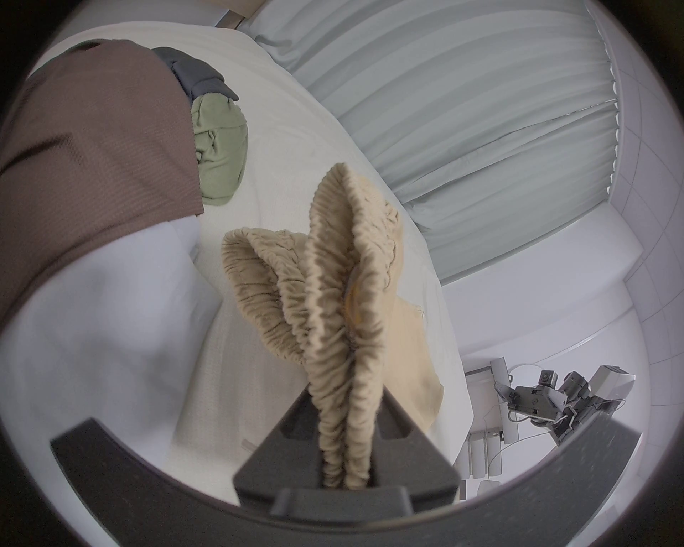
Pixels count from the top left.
camera to the point at (218, 327) distance pls
In meters, please.
0.12 m

What depth does the camera see the point at (490, 184) at? In meters, please.
1.06 m

The point at (331, 112) — depth? In meters, please.
0.81 m

How far does the camera sit from the point at (472, 241)? In meters, please.
1.53 m

The point at (435, 239) is how far from the point at (466, 229)? In meters, please.
0.30 m

How far away does the point at (435, 239) sit from the point where this was shot? In meters, please.
1.56 m

What's the depth of the point at (439, 218) in this frame? In meters, please.
1.37 m

Depth to the point at (466, 229), please. In meters, please.
1.43 m

